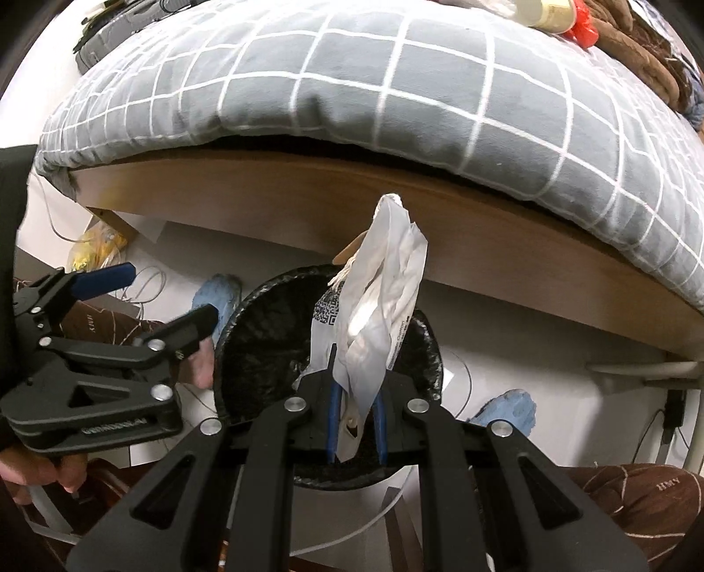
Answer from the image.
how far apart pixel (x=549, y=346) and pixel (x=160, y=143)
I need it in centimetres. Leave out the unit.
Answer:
76.6
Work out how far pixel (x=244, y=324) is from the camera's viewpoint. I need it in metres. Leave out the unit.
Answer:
0.334
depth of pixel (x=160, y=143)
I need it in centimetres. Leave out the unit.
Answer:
15.9
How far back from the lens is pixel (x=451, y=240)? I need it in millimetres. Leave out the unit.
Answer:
228
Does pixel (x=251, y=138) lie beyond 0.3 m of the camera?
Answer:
no
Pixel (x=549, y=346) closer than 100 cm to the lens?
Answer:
yes
